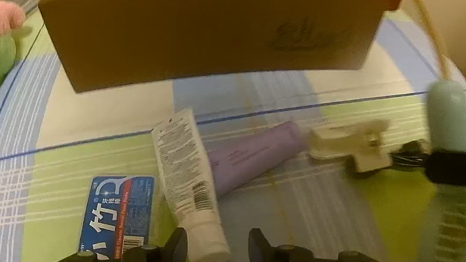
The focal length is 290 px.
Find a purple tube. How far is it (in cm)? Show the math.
Location: (254, 158)
Endpoints: (244, 136), (263, 172)
Span in the image = √((263 - 244)² + (172 - 136)²) = 41 px
Real span ≈ 3.2 cm
Distance from the camera = focal length · real span / span in the image = 290 · 3.2 / 41 = 22.6 cm
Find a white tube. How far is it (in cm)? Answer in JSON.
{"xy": [187, 182], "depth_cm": 17.1}
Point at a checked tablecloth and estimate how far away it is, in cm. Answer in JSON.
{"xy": [304, 236], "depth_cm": 21.0}
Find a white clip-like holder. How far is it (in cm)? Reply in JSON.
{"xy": [351, 147], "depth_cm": 22.0}
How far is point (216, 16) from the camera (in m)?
0.238
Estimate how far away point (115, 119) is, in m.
0.272
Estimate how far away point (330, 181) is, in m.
0.237
